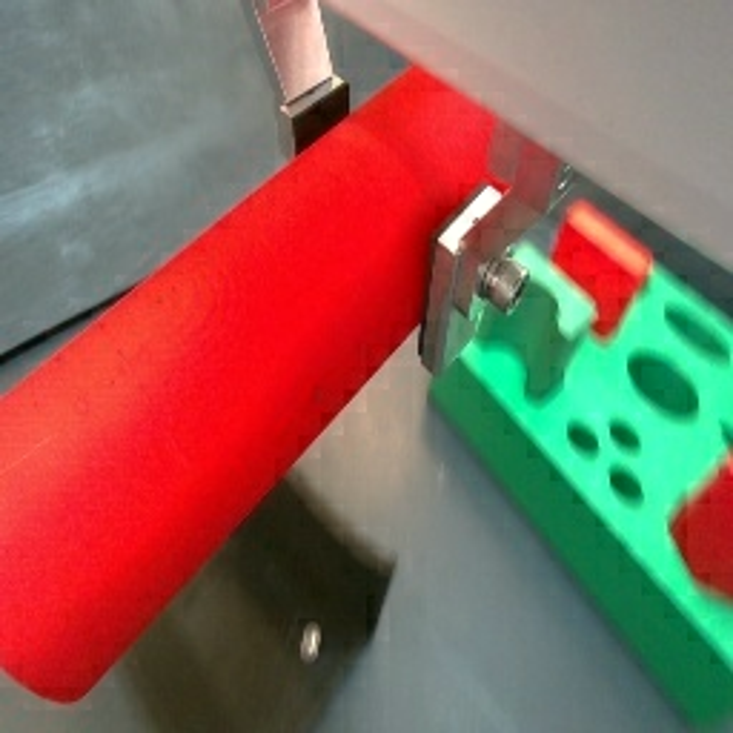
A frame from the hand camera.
Input: distance camera pixel (x=645, y=293)
(in inches) Digits only.
Output: 15.4
Input: distance camera pixel (x=167, y=705)
(in inches) Digits only.
Output: 9.0
Input: distance camera pixel (x=565, y=345)
(in inches) Digits only.
Output: 10.7
